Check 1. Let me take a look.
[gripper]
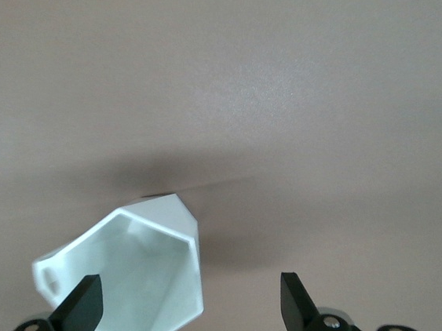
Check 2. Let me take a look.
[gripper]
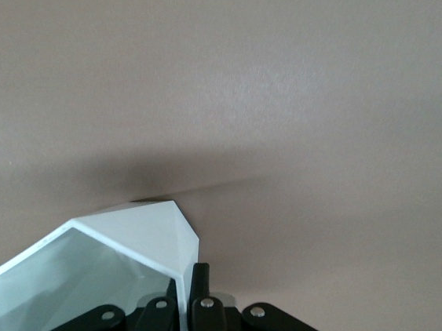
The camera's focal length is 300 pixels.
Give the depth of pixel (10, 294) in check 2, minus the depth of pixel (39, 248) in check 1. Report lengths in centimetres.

-13.8 cm

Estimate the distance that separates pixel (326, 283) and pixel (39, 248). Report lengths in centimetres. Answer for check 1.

26.5 cm

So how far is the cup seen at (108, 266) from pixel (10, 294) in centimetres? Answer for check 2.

6.1 cm

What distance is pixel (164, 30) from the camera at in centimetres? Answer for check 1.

24.9 cm

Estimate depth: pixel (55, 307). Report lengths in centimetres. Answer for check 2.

15.0 cm

